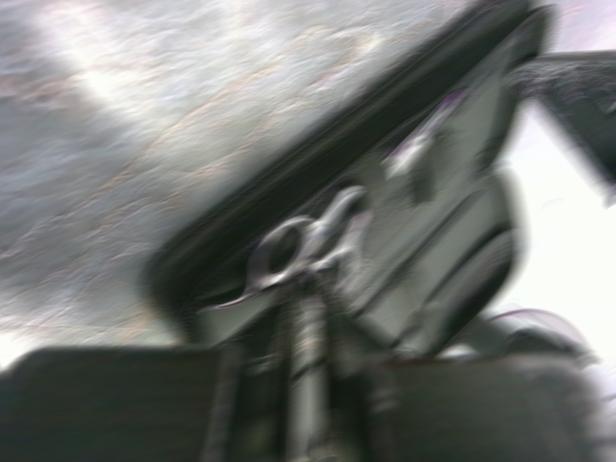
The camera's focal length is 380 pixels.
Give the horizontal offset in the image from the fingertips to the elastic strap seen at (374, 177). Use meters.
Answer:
Laterally, the elastic strap seen at (374, 177) lies away from the gripper tips by 0.024 m right.
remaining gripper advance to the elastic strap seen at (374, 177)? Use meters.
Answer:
Along the tool axis, the elastic strap seen at (374, 177) sits beyond the tool tip by 0.023 m.
